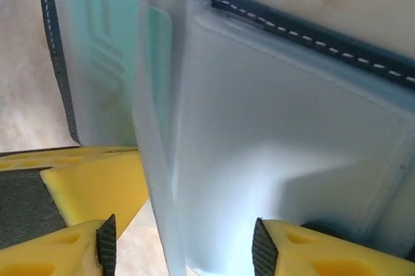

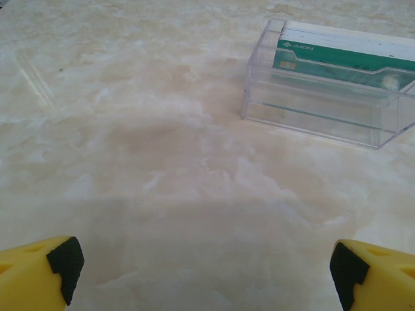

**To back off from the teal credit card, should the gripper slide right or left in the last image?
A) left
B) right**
A) left

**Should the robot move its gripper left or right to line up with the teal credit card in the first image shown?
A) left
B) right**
A) left

